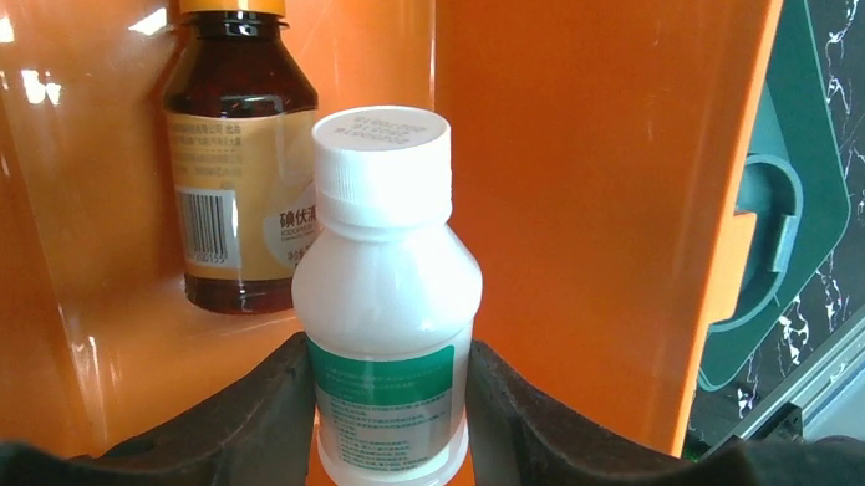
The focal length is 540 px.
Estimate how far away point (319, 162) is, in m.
0.108
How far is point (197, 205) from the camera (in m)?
0.156
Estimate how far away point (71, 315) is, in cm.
17.9
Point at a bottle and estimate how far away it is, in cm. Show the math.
Position in the image: (387, 277)
Edge pixels: (295, 304), (478, 304)
Apparent size = 478 - 295 = 183 px
Real size: about 4.1 cm
Distance = focal length * real size / apparent size = 540 * 4.1 / 183 = 12.1 cm
